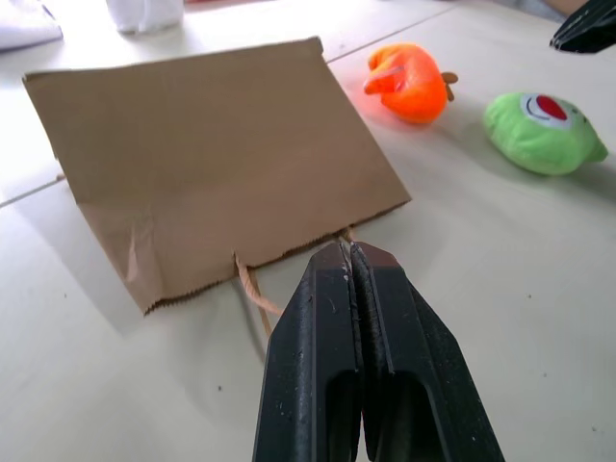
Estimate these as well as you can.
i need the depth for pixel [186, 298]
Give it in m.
0.224
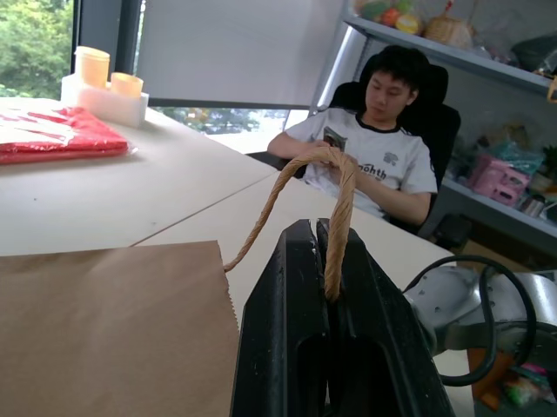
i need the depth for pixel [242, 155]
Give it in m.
0.746
